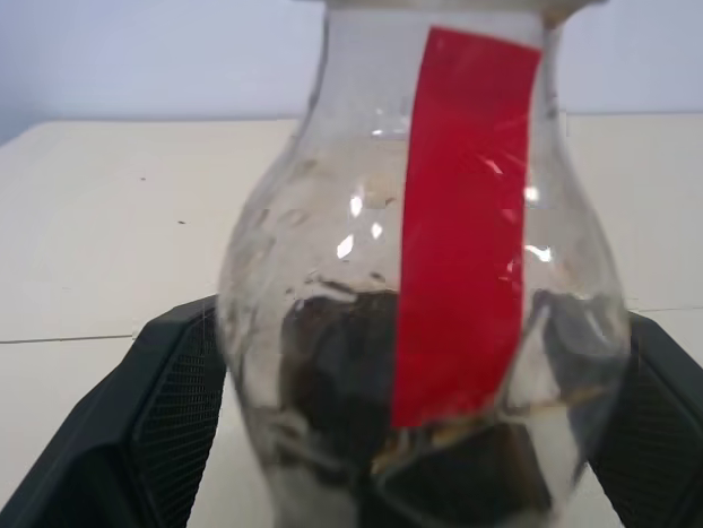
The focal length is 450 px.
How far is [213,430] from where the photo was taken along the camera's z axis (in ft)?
0.287

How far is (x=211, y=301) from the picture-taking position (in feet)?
0.280

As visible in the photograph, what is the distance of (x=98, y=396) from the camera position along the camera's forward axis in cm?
6.1

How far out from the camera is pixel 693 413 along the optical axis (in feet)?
0.202

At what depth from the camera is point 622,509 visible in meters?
0.072

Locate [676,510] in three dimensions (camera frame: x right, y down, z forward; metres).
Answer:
(0.046, 0.035, 0.063)

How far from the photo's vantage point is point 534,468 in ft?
0.213

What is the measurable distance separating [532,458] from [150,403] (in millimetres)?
55

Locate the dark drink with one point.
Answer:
(327, 366)

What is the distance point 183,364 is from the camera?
6.9 centimetres

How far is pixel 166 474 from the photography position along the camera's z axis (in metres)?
0.064

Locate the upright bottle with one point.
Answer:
(418,275)

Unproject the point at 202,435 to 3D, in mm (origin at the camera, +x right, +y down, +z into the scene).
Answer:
(-26, 31, 79)

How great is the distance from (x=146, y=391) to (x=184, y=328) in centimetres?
1.3
